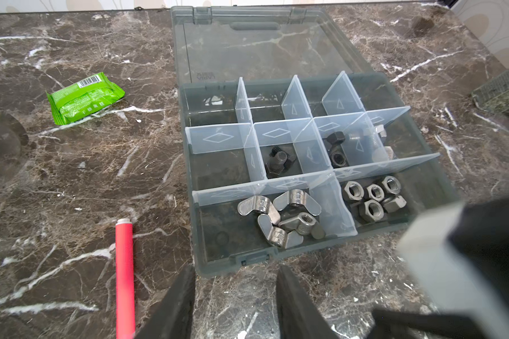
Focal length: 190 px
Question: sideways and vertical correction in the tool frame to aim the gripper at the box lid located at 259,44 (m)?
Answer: To center the box lid located at 259,44 on the tool axis, the gripper moves 0.048 m to the right and 0.121 m up.

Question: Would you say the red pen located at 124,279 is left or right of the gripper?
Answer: From what I can see, left.

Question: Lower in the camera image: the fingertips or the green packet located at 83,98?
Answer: The fingertips are lower in the camera image.

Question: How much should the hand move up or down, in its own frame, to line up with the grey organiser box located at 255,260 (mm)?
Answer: The up/down move of the end effector in its own frame that lines it up with the grey organiser box located at 255,260 is 58 mm down.

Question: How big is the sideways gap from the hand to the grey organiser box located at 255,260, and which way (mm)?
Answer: 19 mm to the right to line up with the grey organiser box located at 255,260.

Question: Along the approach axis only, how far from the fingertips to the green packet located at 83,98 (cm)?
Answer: 19.2 cm in the pointing direction.

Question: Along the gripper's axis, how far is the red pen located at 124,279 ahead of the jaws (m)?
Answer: Looks like 0.059 m.

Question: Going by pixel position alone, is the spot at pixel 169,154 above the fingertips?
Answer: Yes.

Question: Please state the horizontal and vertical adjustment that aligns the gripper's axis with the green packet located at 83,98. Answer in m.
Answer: To center the green packet located at 83,98 on the tool axis, the gripper moves 0.188 m to the left and 0.054 m up.

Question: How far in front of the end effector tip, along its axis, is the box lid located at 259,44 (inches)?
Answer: Roughly 13.4 in ahead of the tips.

